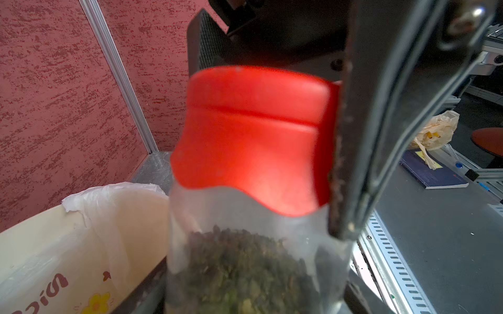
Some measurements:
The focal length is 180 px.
What's the camera's distance to the bag at x=84, y=251?

About 9.3 in

Is the bag at x=84, y=251 leftwards compared to the claw?

Yes

